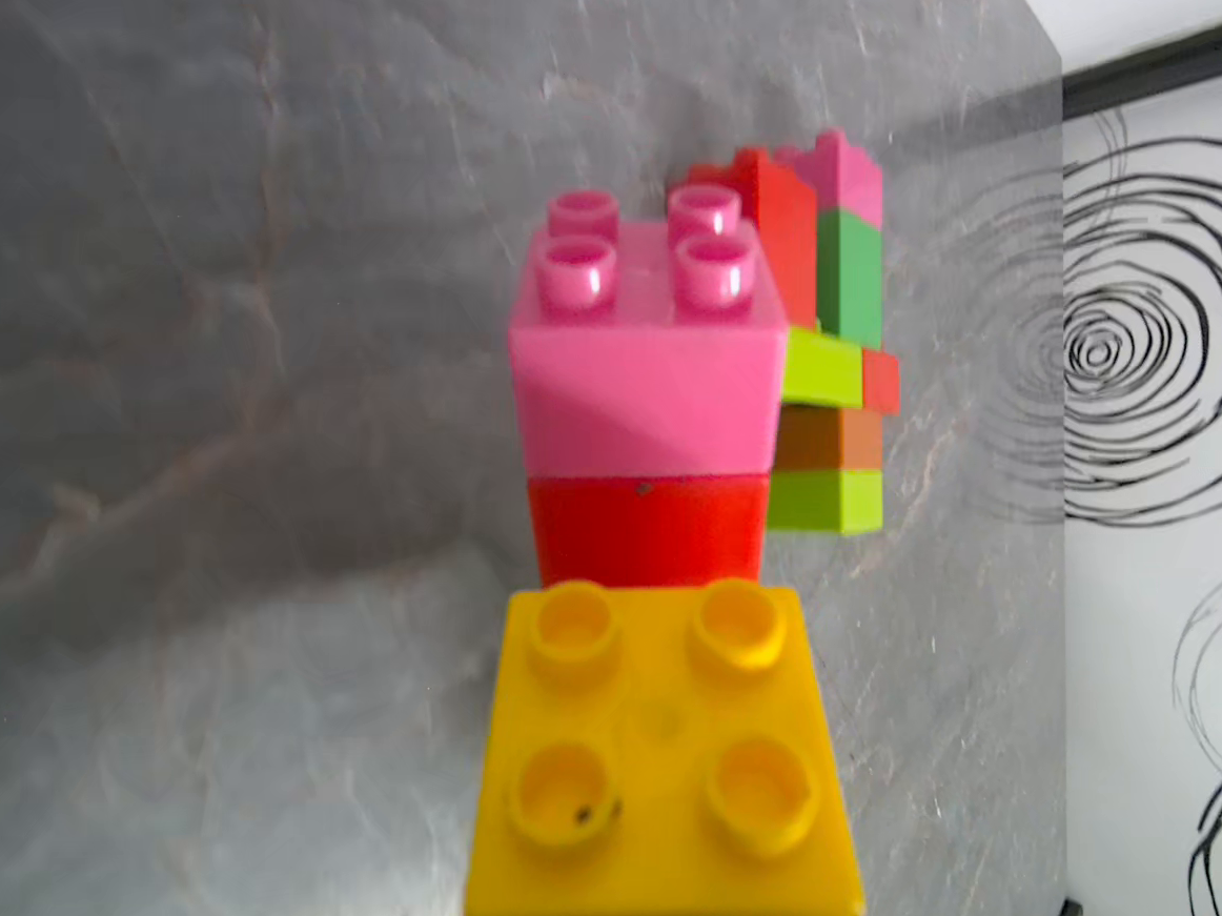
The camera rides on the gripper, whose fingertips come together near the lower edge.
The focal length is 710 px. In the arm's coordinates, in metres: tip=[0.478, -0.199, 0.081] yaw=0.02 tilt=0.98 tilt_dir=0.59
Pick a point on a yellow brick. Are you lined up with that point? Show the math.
Yellow brick: at (662, 768)
Where the gripper would land if it went straight down: (373, 769)
Error right in the picture ≈ -0.019 m, after correcting for the viewing angle (in raw pixels, the point is right of the landing spot)
Error up in the picture ≈ 0.025 m
Picture right, in the arm's axes = (cos(yaw), sin(yaw)) = (cos(0.02), sin(0.02)) = (1.000, 0.020)
Picture up, in the arm's axes = (-sin(yaw), cos(yaw)) = (-0.020, 1.000)
Move = error right · picture right + error up · picture up = -0.019 · (1.000, 0.020) + 0.025 · (-0.020, 1.000) = (-0.019, 0.025) m
Target = tip + move = (0.478, -0.199) + (-0.019, 0.025) = (0.459, -0.174) m
Distance to move = √((-0.019)² + 0.025²) = 0.031 m
Lined up (within 0.02 m)? 0.031 ≥ 0.02, so no
